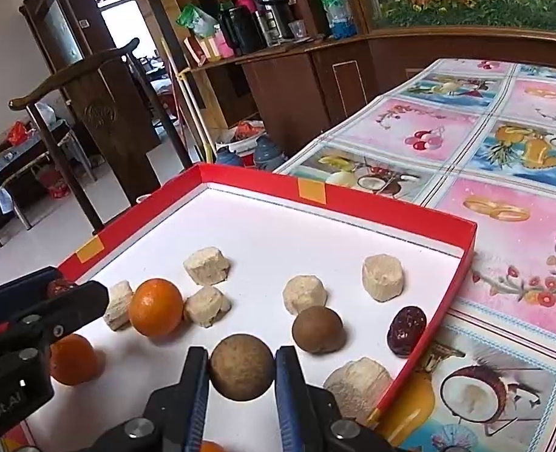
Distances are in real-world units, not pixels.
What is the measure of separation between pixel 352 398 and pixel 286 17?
5.913ft

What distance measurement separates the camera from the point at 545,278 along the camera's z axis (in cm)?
17.4

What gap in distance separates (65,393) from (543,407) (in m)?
0.258

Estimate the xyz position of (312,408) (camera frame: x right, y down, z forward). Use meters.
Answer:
(0.009, 0.043, 0.081)

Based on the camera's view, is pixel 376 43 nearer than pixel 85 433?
No

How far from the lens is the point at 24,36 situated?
3.453m

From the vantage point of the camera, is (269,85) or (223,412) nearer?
(223,412)

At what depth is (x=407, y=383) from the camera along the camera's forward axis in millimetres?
154

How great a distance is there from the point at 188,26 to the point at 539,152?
5.933 feet

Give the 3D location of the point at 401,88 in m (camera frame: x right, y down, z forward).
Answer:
(0.173, -0.192, 0.476)

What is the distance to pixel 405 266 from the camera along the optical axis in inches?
8.21

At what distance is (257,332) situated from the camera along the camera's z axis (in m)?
0.194

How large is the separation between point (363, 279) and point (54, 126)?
142.61 inches

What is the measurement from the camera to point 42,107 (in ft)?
9.582

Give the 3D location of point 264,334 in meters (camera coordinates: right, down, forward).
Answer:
(-0.007, 0.057, 0.192)

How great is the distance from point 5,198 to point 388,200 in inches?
139.58

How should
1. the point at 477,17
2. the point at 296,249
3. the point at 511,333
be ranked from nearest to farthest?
the point at 511,333 → the point at 296,249 → the point at 477,17

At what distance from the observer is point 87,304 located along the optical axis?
0.146 m

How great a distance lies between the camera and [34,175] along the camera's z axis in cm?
316.8

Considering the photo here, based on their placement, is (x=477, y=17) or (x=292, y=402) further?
(x=477, y=17)

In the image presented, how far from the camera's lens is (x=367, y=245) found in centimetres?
23.1

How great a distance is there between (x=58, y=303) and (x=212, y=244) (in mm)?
147

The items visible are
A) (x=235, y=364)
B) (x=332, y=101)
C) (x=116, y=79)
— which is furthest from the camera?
(x=116, y=79)
